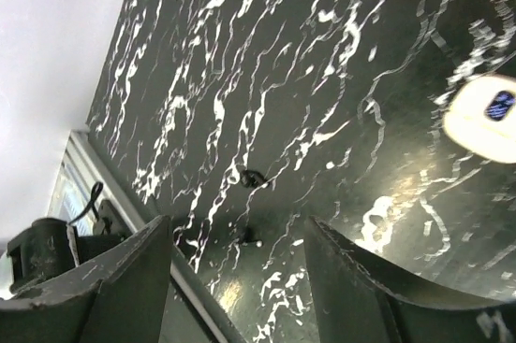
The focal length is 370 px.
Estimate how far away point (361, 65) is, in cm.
29.7
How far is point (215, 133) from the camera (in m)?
0.42
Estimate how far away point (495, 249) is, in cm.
22.6
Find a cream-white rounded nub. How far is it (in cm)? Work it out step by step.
Location: (491, 116)
Endpoints: (489, 75), (489, 158)
Apparent size = 158 − 75 = 83 px
Actual size ≈ 5.1 cm
Distance from the camera = focal length × actual size / apparent size = 370 × 5.1 / 83 = 22.7 cm
